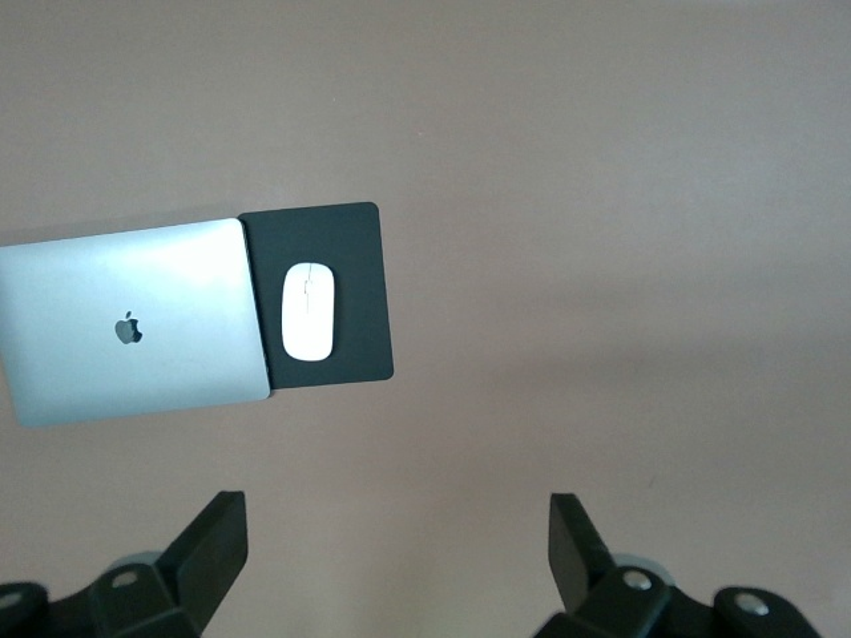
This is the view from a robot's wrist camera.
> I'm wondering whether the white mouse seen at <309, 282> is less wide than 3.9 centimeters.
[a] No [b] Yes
a
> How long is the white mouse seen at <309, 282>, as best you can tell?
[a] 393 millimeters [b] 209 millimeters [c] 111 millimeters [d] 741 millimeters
c
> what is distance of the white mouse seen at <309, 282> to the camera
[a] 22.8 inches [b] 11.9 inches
a
